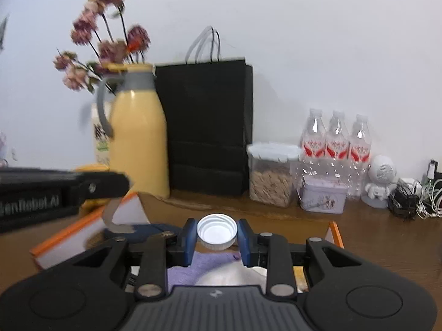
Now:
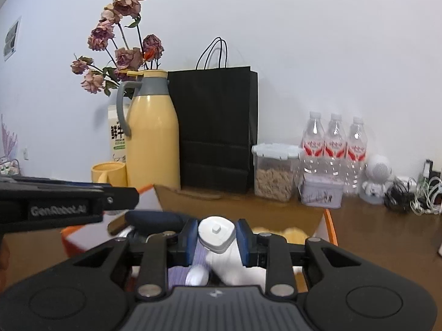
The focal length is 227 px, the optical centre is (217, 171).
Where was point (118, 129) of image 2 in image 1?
[102, 129]
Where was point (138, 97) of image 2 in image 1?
[121, 93]
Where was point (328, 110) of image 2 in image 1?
[330, 107]
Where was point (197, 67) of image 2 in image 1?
[187, 61]
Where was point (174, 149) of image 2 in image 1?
[162, 151]
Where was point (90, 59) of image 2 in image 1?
[74, 54]
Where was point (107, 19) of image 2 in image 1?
[90, 11]
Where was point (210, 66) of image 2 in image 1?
[201, 60]
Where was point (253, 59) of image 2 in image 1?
[248, 52]
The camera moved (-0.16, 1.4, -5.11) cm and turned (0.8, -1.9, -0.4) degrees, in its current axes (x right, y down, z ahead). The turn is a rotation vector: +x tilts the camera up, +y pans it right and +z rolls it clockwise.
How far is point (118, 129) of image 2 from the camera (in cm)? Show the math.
Match in image 1: (102, 129)
Lens distortion: too large to triangulate
Estimated depth ≈ 61.4 cm
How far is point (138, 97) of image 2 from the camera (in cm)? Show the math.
Match in image 1: (121, 93)
Lens distortion: too large to triangulate
Estimated depth ≈ 48.9 cm
